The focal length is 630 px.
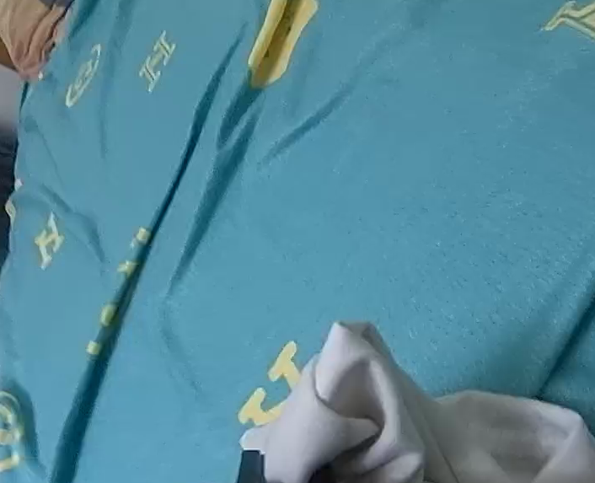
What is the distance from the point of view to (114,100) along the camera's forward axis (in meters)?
0.534

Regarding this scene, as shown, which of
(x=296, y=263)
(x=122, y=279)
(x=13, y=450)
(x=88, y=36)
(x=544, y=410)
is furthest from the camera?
(x=88, y=36)

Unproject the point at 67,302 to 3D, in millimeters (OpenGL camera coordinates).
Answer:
(-175, -44, -455)

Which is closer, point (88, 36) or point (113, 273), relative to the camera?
point (113, 273)

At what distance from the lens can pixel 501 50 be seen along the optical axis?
239 mm

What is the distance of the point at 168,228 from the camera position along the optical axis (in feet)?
1.196

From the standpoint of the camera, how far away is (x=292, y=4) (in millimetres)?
356

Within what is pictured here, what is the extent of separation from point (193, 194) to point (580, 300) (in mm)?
235

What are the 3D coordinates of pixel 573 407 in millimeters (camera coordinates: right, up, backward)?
(77, -44, -158)

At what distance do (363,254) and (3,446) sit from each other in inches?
13.29

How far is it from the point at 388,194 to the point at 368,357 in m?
0.131

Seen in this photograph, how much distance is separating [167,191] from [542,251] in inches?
9.69

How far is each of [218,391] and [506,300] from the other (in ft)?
0.470

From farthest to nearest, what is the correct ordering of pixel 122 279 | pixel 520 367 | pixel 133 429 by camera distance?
pixel 122 279 → pixel 133 429 → pixel 520 367

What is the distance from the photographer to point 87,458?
1.140 feet

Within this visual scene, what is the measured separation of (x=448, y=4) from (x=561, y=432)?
0.671 feet

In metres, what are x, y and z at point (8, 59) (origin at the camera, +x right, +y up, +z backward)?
(-0.500, 0.332, -0.988)

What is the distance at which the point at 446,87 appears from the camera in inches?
9.76

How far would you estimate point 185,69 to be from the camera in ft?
1.432

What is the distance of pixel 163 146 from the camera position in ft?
1.376

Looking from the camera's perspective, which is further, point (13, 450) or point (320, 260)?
point (13, 450)

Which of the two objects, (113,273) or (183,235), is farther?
(113,273)

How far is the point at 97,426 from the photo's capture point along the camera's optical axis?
0.349 meters
